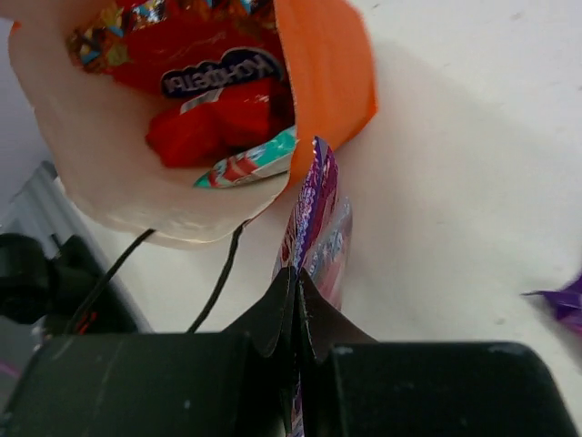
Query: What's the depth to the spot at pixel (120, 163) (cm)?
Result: ~29.9 cm
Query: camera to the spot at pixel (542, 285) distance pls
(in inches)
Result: ~11.7 in
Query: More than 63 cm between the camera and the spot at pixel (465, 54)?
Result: nope
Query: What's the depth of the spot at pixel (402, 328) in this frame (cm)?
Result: ~32.7 cm
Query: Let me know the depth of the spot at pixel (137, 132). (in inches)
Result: ~12.8 in
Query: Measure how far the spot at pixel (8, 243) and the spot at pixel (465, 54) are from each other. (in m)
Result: ~0.529 m
